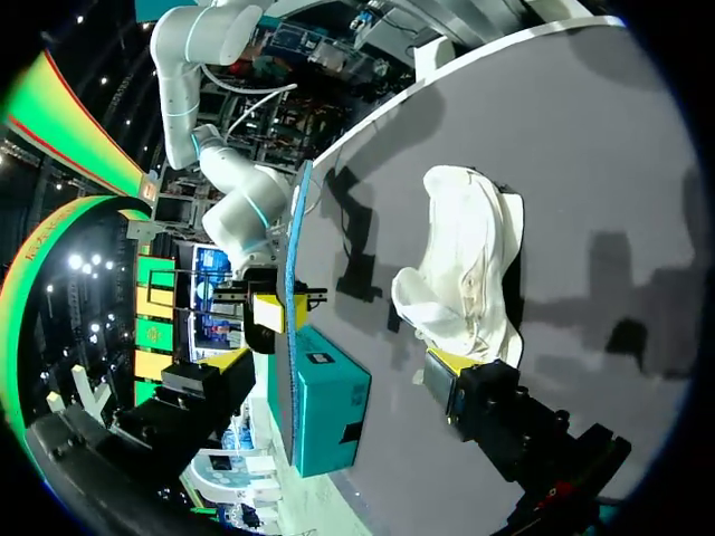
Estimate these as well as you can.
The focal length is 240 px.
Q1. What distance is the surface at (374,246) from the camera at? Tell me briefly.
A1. The range from the camera to the surface at (374,246) is 19.4 in.

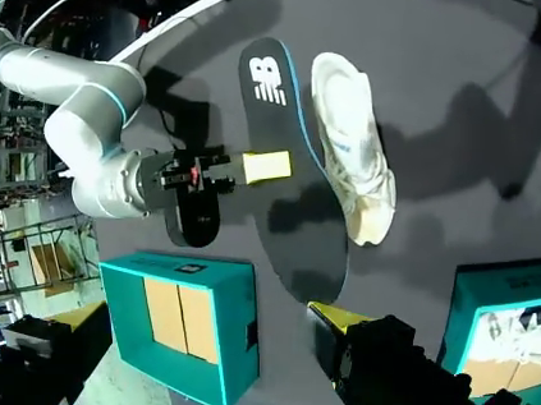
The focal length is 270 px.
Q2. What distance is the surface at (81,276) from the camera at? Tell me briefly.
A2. The range from the camera to the surface at (81,276) is 90.0 in.

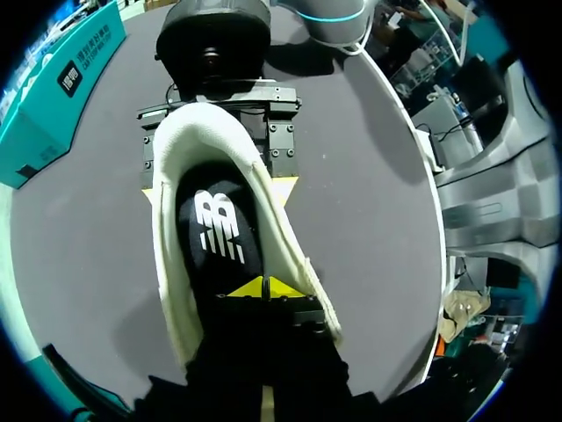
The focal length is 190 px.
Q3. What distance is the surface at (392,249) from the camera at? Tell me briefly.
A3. The range from the camera to the surface at (392,249) is 8.4 in.

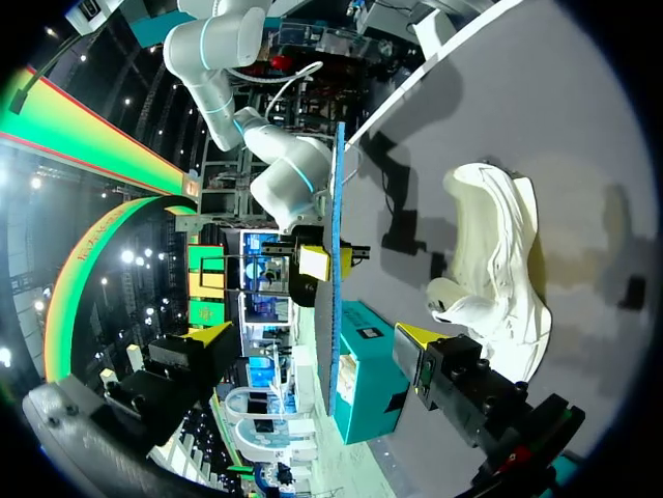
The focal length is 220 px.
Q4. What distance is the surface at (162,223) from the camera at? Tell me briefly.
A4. The range from the camera to the surface at (162,223) is 206.4 in.

